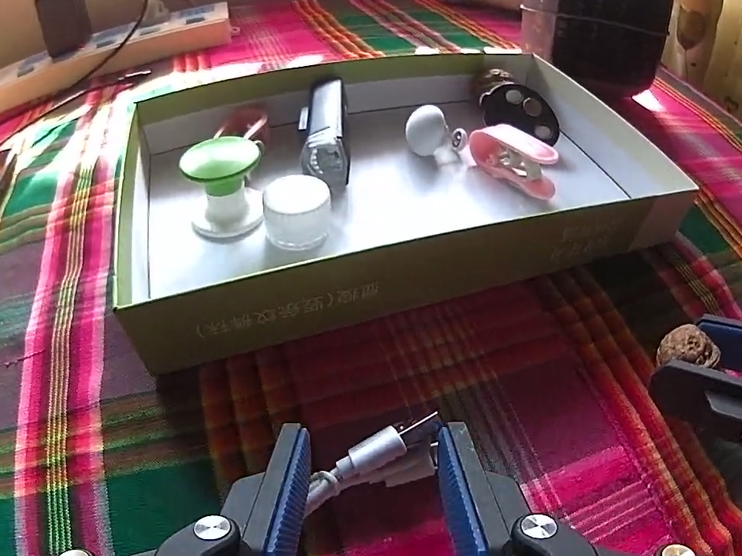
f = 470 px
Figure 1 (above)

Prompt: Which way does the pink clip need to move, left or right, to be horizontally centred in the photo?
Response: Left.

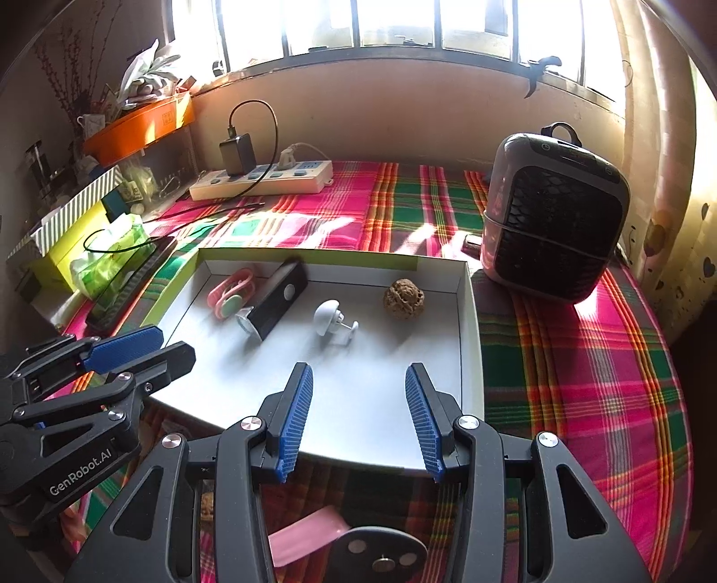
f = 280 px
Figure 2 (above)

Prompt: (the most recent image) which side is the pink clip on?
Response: Left.

